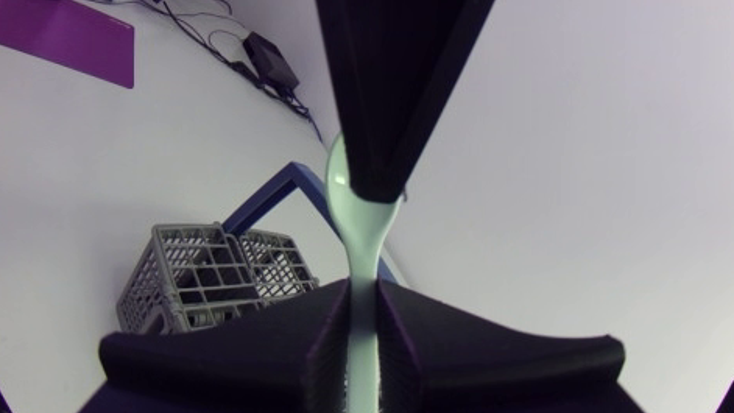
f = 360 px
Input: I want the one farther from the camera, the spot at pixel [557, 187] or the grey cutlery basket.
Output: the spot at pixel [557, 187]
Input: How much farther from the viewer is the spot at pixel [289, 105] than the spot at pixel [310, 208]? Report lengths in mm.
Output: 272 millimetres
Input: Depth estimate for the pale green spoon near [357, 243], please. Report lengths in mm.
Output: 103 millimetres
